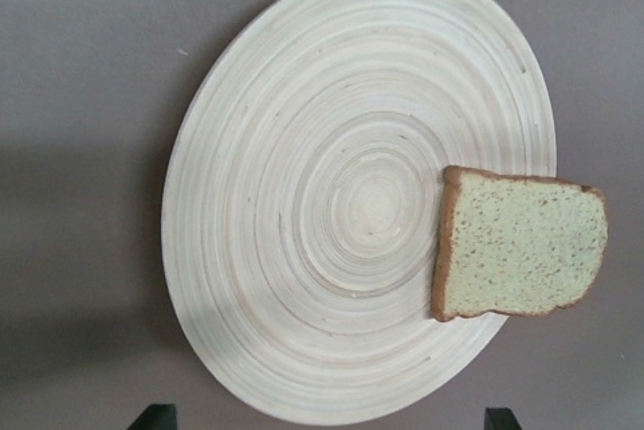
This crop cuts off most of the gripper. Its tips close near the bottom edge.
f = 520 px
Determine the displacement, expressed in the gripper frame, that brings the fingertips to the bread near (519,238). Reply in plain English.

The fingertips need to go 127 mm right, 29 mm up and 232 mm forward.

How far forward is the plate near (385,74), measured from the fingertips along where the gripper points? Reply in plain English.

About 178 mm, forward only.

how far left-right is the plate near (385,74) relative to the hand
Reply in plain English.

About 23 mm right.

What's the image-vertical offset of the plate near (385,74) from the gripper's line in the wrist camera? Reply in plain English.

Shift 140 mm up to line up.

